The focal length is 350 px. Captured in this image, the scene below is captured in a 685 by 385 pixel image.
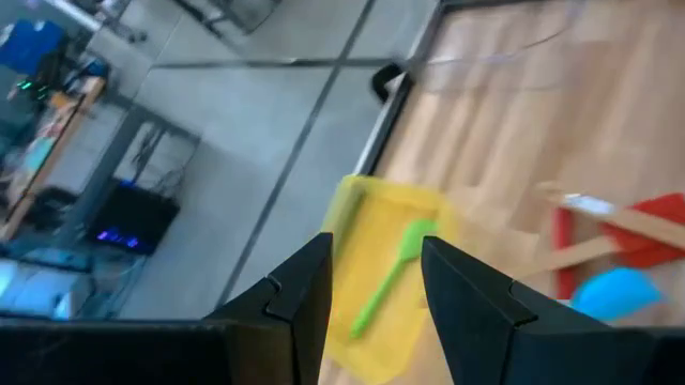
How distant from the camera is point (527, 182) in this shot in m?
0.458

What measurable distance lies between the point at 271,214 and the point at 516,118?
176.1cm

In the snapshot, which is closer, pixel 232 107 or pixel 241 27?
pixel 232 107

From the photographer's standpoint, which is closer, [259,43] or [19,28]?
[259,43]

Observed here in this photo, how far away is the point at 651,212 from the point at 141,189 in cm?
287.1

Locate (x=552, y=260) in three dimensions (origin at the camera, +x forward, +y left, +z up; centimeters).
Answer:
(38.1, -23.1, -7.2)

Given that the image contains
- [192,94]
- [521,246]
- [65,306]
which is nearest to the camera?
[521,246]

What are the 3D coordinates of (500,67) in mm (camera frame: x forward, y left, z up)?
(548, -248, 203)

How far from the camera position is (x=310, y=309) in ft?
0.237

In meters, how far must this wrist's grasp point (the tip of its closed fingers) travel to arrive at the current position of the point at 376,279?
0.438

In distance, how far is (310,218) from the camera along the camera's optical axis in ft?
6.246

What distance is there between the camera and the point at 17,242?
2366mm

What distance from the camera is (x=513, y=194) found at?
0.462 m

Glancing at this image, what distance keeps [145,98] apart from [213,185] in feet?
7.903

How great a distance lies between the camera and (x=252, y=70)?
2979 millimetres

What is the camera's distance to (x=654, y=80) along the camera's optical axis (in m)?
0.416

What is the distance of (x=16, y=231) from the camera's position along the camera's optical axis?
2.296 m

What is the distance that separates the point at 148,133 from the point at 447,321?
3.277 m

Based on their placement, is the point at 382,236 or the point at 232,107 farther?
the point at 232,107

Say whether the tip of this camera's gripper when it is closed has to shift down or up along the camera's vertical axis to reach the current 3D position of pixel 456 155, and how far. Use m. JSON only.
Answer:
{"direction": "up", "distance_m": 0.081}

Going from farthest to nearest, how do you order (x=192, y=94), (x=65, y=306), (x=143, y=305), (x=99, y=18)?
(x=99, y=18), (x=192, y=94), (x=65, y=306), (x=143, y=305)

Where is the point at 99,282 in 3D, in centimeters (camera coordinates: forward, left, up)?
(287.0, 205.9, -73.4)

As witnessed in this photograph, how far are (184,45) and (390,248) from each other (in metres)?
4.350

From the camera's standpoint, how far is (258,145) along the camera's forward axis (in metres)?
2.477

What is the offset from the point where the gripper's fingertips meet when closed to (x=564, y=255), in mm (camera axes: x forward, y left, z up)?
(269, -232, -47)

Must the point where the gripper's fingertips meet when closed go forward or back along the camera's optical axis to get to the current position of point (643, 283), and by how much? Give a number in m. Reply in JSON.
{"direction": "forward", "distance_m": 0.214}

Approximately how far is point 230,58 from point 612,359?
12.169 ft
